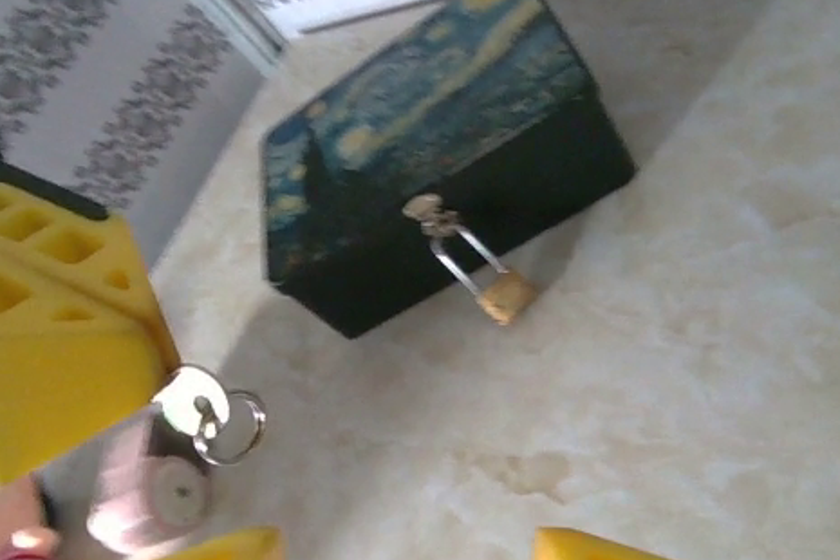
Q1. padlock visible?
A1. Yes.

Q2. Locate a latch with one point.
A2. (429, 215)

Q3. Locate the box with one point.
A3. (441, 125)

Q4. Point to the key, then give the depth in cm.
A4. (194, 396), 13.9 centimetres

